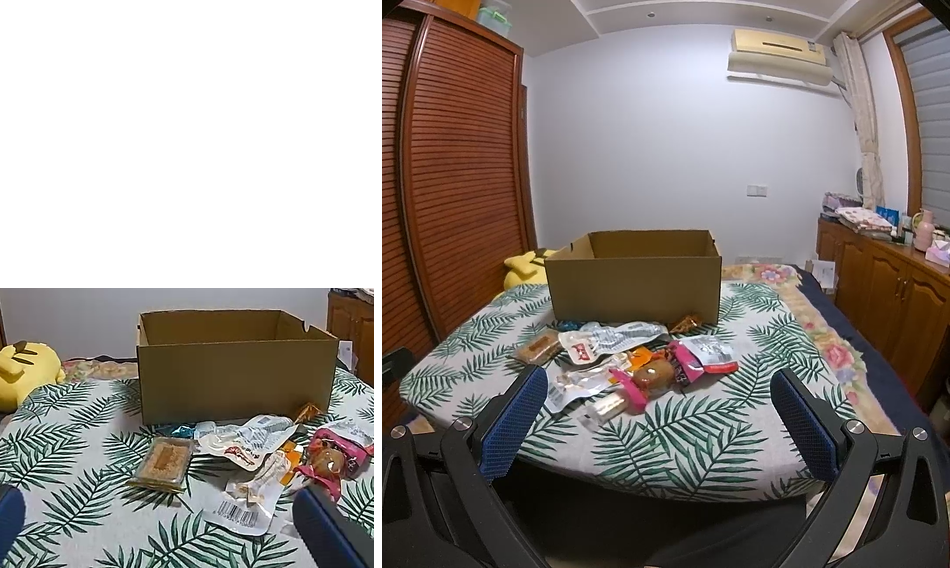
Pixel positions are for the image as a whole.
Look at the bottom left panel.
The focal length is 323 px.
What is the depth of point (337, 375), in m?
0.620
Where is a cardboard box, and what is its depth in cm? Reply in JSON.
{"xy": [236, 372], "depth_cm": 44.3}
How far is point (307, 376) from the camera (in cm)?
45.5
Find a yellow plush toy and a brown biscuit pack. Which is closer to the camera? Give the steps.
Yellow plush toy: at (16, 376), depth ≈ 100.3 cm
Brown biscuit pack: at (165, 463), depth ≈ 36.0 cm
Depths: 36.0 < 100.3
Closer to the camera: brown biscuit pack
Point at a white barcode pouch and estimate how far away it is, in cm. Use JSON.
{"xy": [249, 502], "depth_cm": 29.7}
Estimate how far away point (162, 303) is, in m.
2.168
